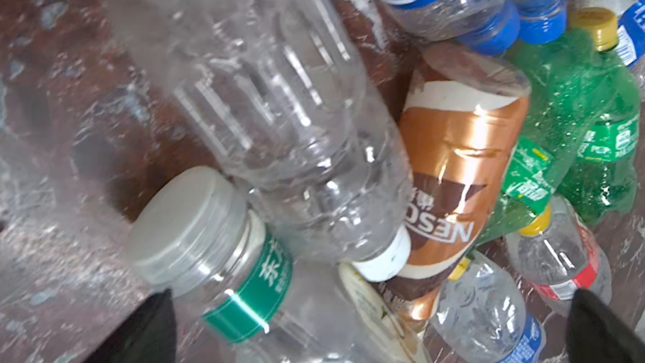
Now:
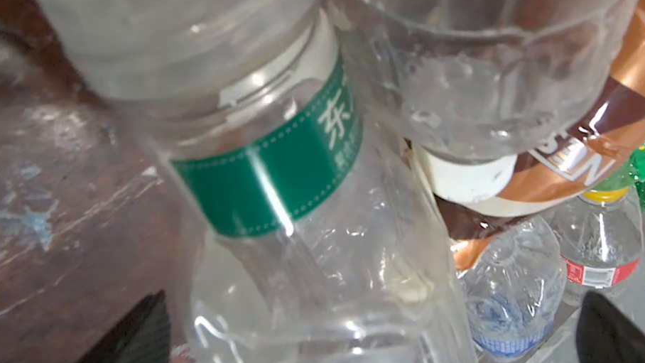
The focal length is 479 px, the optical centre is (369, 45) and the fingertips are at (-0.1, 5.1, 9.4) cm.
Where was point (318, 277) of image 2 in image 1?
[285, 347]
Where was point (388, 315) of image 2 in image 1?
[328, 358]
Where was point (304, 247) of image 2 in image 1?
[276, 333]
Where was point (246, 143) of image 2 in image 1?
[232, 294]
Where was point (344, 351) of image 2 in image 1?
out of view
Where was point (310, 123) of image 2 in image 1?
[257, 275]
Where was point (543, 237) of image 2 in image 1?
[494, 275]
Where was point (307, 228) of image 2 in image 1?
[273, 324]
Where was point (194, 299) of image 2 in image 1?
out of view
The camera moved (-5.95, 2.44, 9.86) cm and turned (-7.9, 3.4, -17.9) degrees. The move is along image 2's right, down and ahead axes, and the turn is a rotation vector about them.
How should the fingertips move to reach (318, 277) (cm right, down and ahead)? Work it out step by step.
In image 1: (285, 347)
Lens distortion: small
Corrected for the turn = (285, 347) rotated by (7.9, -3.4, 17.9) degrees = (188, 225)
Disparity in x = 188 - 318 = -130 px
Pixels from centre = 188 - 369 = -181 px
Depth = (focal length * move right - pixels from centre * move ahead) / disparity = (479 * (-5.95) - (-181) * 9.86) / (-130) = (-2850.05 - (-1784.66)) / (-130) = -1065.39 / (-130) = 8.2 cm
Right of the camera ~ -0.9 cm
Down from the camera ~ 3.7 cm
Offset = (right, down, depth) - fingertips = (-0.9, 3.7, 8.2) - (-0.1, 5.1, 9.4) = (-0.8, -1.4, -1.2) cm
If I closed now, would that point be between the fingertips? maybe
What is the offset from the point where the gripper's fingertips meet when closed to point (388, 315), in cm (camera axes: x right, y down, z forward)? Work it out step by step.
In image 1: (328, 358)
Lens distortion: small
Corrected for the turn = (328, 358) rotated by (7.9, -3.4, 17.9) degrees = (225, 246)
Disparity in x = 225 - 388 = -163 px
Pixels from centre = 225 - 369 = -144 px
Depth = (focal length * move right - pixels from centre * move ahead) / disparity = (479 * (-5.95) - (-144) * 9.86) / (-163) = (-2850.05 - (-1419.84)) / (-163) = -1430.21 / (-163) = 8.8 cm
Right of the camera ~ 0.4 cm
Down from the camera ~ 4.6 cm
Offset = (right, down, depth) - fingertips = (0.4, 4.6, 8.8) - (-0.1, 5.1, 9.4) = (0.5, -0.5, -0.6) cm
If I closed now, would that point be between the fingertips? yes
